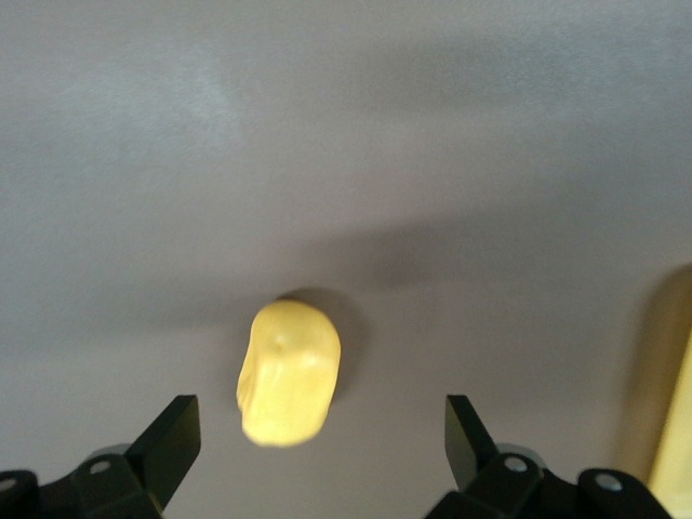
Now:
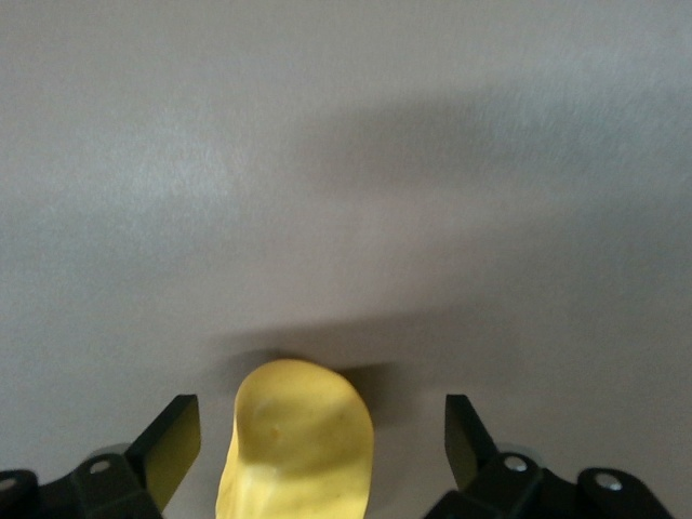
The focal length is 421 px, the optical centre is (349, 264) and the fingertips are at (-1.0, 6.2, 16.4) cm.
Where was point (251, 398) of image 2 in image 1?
[261, 338]
